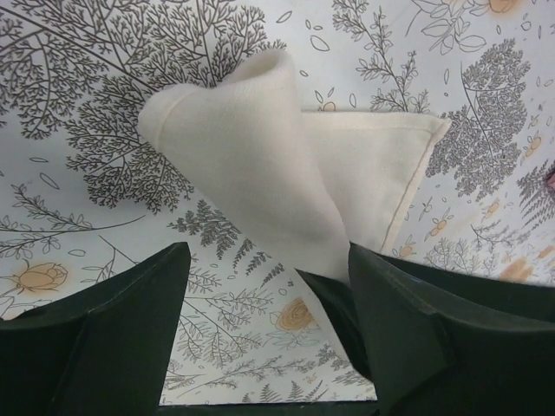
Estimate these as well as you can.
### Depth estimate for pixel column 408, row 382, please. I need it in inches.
3.4 in.

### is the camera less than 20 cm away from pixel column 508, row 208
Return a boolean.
False

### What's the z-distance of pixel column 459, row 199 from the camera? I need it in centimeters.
26.5 cm.

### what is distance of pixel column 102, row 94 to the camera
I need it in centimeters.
12.8 cm.

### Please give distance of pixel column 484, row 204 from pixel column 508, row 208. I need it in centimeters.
4.2 cm.

